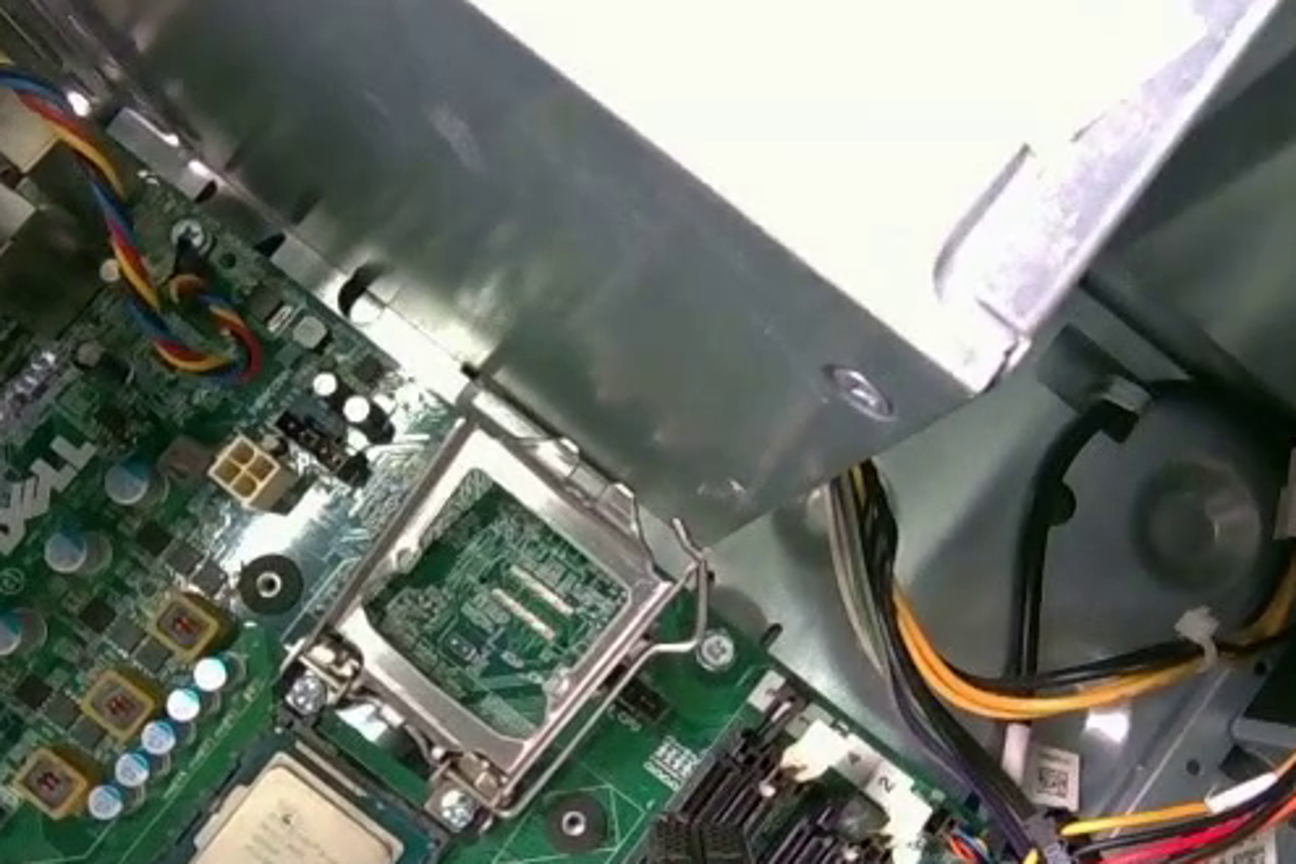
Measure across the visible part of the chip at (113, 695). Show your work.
Physical size ≈ 1.2 cm
Edges: (94, 680), (145, 721)
Size in pixels = sqrt((145 - 94)^2 + (721 - 680)^2) = 65 px
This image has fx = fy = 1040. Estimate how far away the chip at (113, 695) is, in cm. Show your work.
Depth = focal length * physical size / size in pixels = 1040 * 1.2 / 65 = 19.2 cm
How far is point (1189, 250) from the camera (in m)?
0.196
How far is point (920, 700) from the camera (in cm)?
19.9
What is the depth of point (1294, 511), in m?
0.215
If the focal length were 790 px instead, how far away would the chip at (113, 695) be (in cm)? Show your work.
Depth = focal length * physical size / size in pixels = 790 * 1.2 / 65 = 14.6 cm
